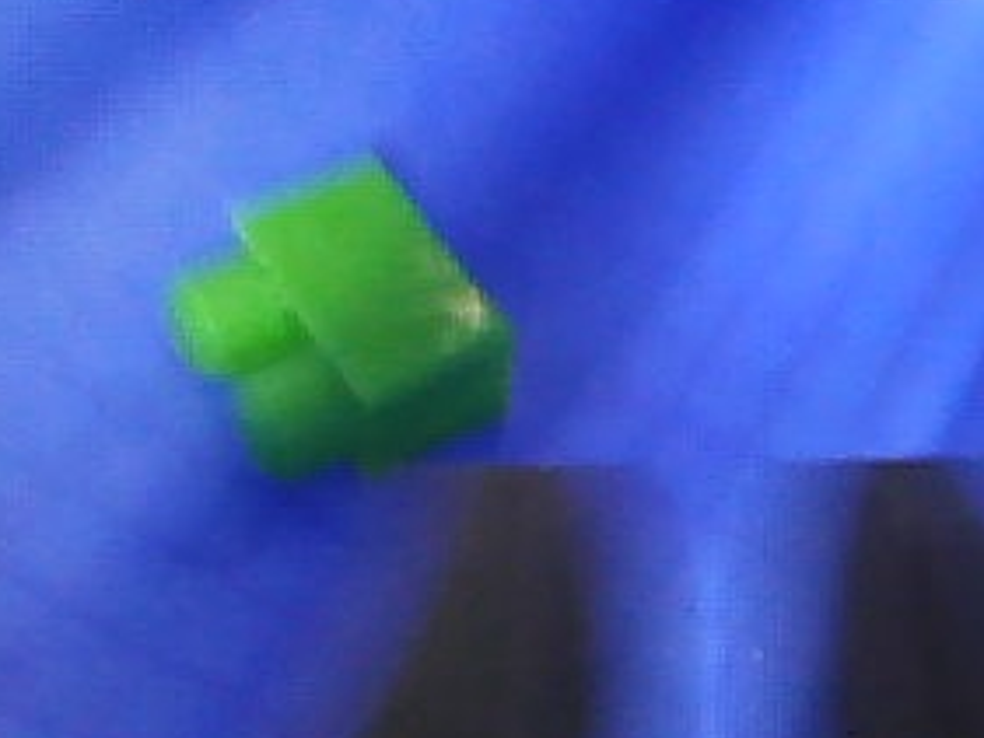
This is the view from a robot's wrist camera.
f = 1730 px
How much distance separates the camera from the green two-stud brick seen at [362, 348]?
38.0 cm
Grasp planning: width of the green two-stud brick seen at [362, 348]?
5.7 cm
